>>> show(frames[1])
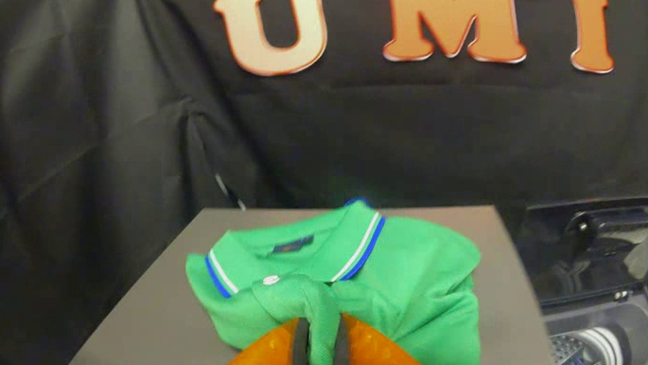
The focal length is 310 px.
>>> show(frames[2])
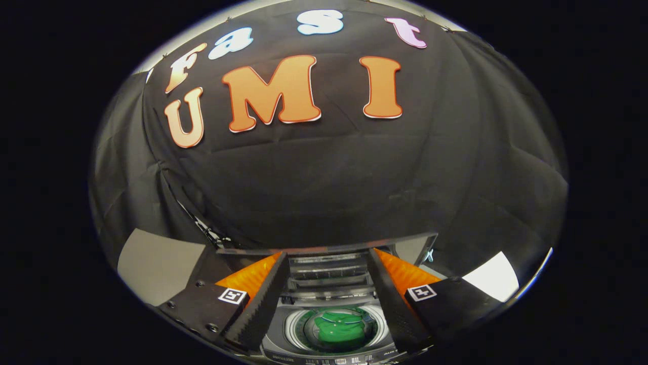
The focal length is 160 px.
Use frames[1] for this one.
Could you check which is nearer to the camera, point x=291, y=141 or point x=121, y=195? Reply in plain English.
Of point x=291, y=141 and point x=121, y=195, the camera is closer to point x=121, y=195.
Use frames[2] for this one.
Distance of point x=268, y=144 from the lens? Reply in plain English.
From the lens, point x=268, y=144 is about 0.63 metres away.
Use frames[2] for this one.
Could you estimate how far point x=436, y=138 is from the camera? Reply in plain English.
Relative to the camera, point x=436, y=138 sits at a depth of 0.68 metres.
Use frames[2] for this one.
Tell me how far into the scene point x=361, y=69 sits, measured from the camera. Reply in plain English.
From the lens, point x=361, y=69 is about 0.50 metres away.
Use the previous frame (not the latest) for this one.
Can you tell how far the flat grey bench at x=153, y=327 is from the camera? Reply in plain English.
The flat grey bench at x=153, y=327 has a depth from the camera of 0.26 metres.
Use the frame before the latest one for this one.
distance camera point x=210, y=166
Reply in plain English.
Measured from the camera, point x=210, y=166 is 0.93 metres away.
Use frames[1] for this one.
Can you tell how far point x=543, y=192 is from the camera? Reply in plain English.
From where the picture was taken, point x=543, y=192 is about 0.82 metres away.
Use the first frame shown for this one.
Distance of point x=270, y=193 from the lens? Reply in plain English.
The camera's distance to point x=270, y=193 comes out to 1.04 metres.
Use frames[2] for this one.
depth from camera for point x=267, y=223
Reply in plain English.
Measured from the camera, point x=267, y=223 is 0.86 metres away.
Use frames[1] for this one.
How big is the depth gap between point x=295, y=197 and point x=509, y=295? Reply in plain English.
The depth of point x=295, y=197 exceeds that of point x=509, y=295 by 0.79 metres.
